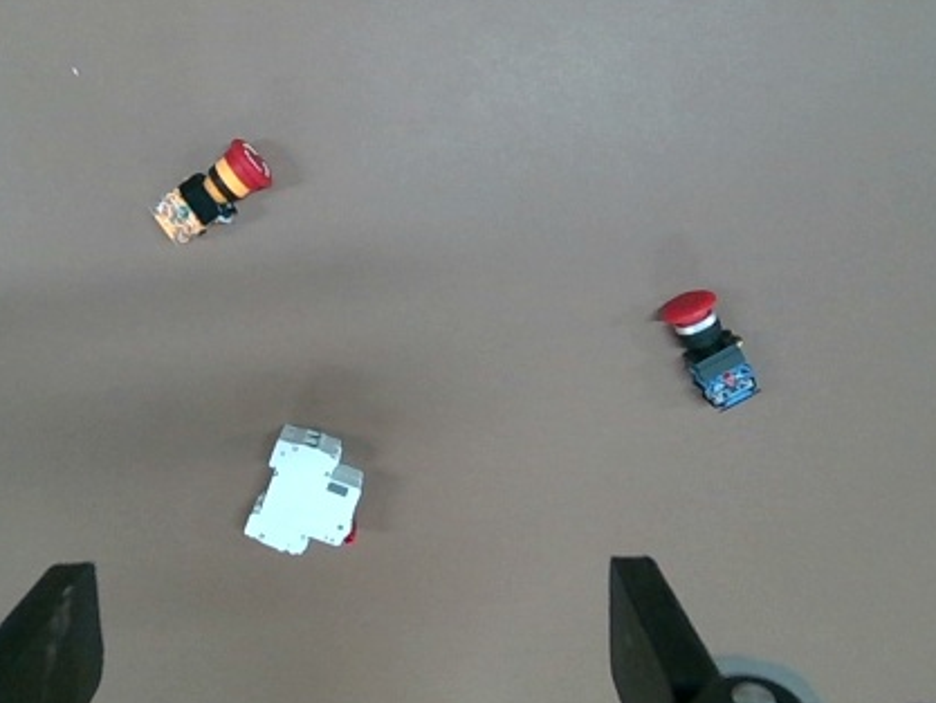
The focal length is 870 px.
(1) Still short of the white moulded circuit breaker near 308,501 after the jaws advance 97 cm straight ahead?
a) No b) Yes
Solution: a
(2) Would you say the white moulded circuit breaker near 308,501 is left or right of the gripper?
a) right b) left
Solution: b
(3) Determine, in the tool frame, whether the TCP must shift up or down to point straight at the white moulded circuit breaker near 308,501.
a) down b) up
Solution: a
